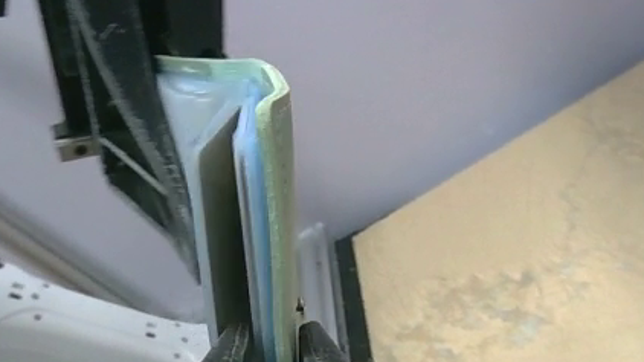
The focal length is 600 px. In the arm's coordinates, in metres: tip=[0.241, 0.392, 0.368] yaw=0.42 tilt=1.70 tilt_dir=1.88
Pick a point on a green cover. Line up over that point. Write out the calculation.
Green cover: pixel (276, 151)
Going straight down, the gripper lands: below the image
Error right in the image ≈ 0.030 m
Error up in the image ≈ 0.010 m
Image right, in the arm's axes = (cos(yaw), sin(yaw)) = (cos(0.42), sin(0.42)) = (0.913, 0.408)
Image up, in the arm's axes = (-sin(yaw), cos(yaw)) = (-0.408, 0.913)
Move = error right × image right + error up × image up = 0.030 × (0.913, 0.408) + 0.010 × (-0.408, 0.913) = (0.023, 0.021) m
Goal = tip + move = (0.241, 0.392) + (0.023, 0.021) = (0.264, 0.413) m
Length of the move = √(0.023² + 0.021²) = 0.031 m
Already lined up (within 0.02 m)? 0.031 ≥ 0.02, so no
